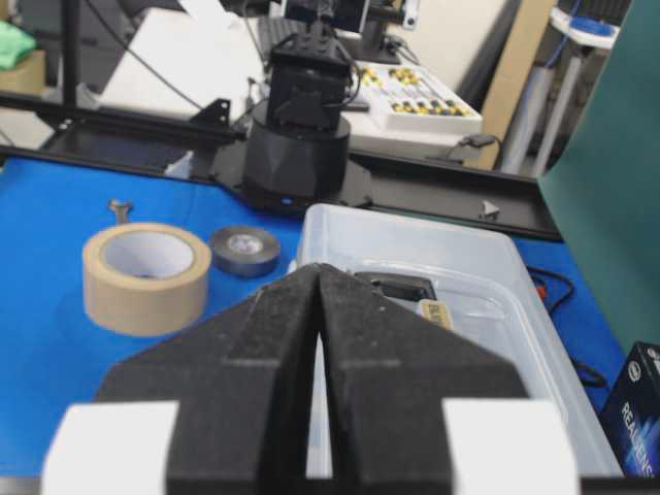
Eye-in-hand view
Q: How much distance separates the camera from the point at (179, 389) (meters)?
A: 0.082
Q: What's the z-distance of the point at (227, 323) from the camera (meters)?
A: 0.108
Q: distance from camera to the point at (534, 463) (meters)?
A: 0.070
